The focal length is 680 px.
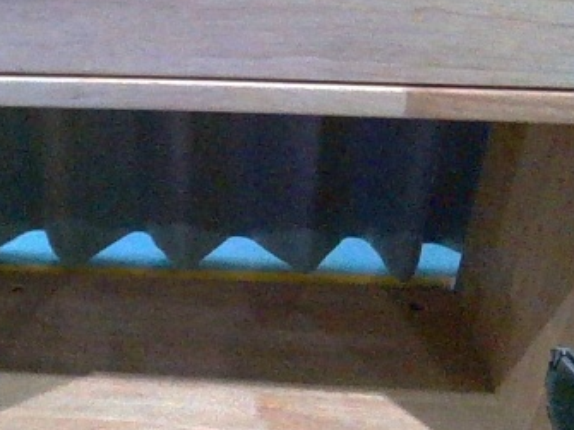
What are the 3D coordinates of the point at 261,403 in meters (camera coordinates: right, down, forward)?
(-0.025, 0.177, 0.639)

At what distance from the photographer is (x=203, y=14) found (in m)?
0.357

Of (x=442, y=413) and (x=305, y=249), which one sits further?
(x=305, y=249)

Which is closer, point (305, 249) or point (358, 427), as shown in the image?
point (358, 427)

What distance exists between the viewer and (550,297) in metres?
0.558

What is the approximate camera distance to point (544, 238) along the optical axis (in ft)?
1.866

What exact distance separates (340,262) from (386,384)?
8.99 inches

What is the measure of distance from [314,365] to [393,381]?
0.254ft

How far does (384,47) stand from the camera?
36.7cm

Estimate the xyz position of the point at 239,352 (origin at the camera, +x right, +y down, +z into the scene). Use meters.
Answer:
(-0.051, 0.142, 0.705)

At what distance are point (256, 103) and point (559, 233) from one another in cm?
28.4

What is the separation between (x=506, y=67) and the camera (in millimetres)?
376

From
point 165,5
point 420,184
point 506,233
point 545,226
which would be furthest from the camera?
point 420,184

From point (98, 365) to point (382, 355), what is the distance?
28.9 cm

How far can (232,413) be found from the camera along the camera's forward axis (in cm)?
62.3

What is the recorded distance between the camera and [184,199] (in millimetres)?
813

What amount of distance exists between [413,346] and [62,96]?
0.482 m

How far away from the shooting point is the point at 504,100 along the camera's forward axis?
1.256 ft

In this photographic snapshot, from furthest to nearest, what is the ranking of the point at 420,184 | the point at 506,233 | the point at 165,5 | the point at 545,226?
1. the point at 420,184
2. the point at 506,233
3. the point at 545,226
4. the point at 165,5

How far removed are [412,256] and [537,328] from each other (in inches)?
10.29

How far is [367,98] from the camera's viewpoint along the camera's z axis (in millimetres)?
380

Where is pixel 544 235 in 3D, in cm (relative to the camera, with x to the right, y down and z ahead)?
(20.3, 1.7, 56.9)

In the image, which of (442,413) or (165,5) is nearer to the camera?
(165,5)
